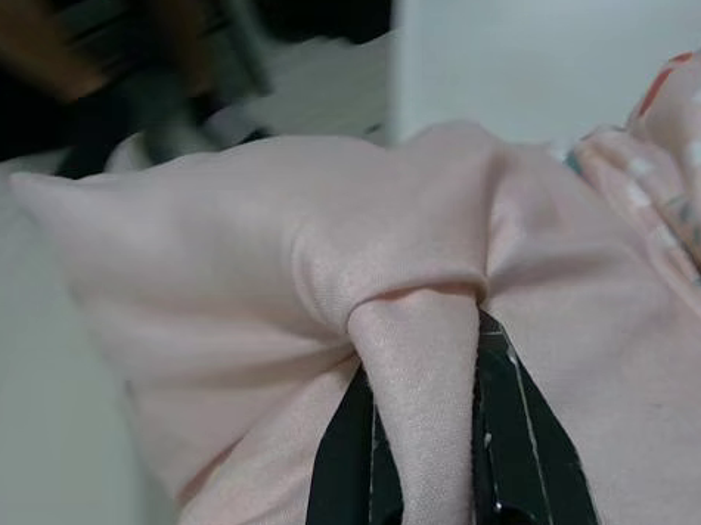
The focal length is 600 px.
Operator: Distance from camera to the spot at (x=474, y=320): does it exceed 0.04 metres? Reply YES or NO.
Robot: YES
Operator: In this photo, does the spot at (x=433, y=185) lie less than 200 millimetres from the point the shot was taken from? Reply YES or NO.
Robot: YES
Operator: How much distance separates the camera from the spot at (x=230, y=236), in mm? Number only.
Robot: 128
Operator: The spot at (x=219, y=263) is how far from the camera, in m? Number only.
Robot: 0.131
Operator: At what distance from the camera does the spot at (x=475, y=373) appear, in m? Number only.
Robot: 0.081
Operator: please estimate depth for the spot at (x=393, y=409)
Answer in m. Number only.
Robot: 0.076
